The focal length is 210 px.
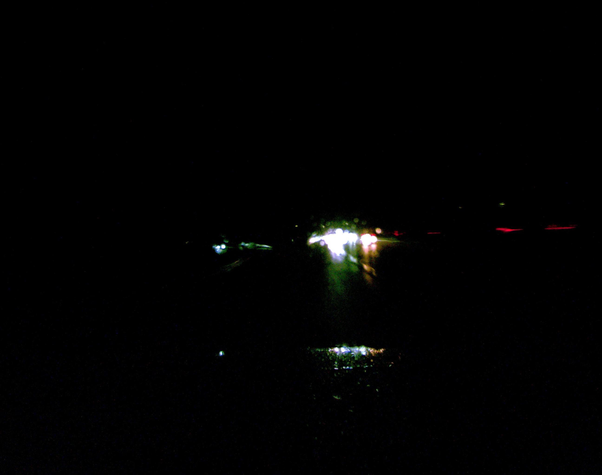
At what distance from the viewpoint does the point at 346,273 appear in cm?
927

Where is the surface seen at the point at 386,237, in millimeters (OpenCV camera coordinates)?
(18819, -615, 47092)

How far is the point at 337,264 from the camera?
485 inches

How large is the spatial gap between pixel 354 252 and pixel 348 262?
749 centimetres

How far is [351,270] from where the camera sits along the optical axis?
33.1 ft

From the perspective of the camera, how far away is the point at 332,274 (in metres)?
9.24

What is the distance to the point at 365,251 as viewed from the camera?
2039cm

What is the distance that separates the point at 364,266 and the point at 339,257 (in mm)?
4929

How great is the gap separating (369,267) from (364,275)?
211 cm

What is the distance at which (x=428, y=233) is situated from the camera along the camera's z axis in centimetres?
3124

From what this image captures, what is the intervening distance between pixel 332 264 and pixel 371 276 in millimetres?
4008

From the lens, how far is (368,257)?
50.4ft

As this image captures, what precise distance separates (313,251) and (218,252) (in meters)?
21.7

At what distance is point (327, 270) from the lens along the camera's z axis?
10465mm

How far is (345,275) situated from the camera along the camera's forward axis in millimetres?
8913

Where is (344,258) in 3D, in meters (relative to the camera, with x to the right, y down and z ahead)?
(3.00, 1.30, 14.99)

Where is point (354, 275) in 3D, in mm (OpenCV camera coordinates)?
(2139, 1459, 8732)
